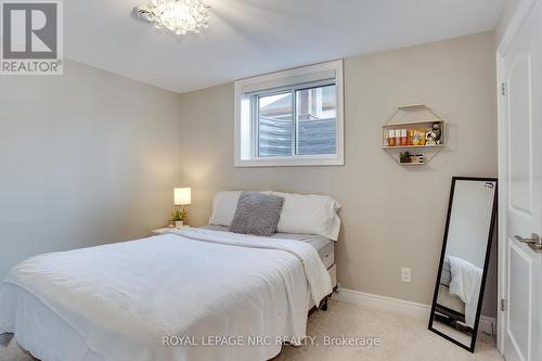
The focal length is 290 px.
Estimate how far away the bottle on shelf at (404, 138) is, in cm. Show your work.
Endpoints: (403, 128), (404, 145)
True size ~ 14.4 cm
Size in pixels = sqrt((404 - 403)**2 + (145 - 128)**2) = 17 px
Distance from the camera = focal length * true size / size in pixels = 290 * 14.4 / 17 = 245.6 cm
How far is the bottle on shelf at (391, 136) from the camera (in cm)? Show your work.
Endpoints: (391, 129), (392, 146)
True size ~ 14.8 cm
Size in pixels = sqrt((392 - 391)**2 + (146 - 129)**2) = 17 px
Distance from the camera = focal length * true size / size in pixels = 290 * 14.8 / 17 = 252.5 cm
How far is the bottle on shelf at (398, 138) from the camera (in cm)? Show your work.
Endpoints: (397, 129), (397, 146)
True size ~ 14.7 cm
Size in pixels = 146 - 129 = 17 px
Distance from the camera = focal length * true size / size in pixels = 290 * 14.7 / 17 = 250.8 cm
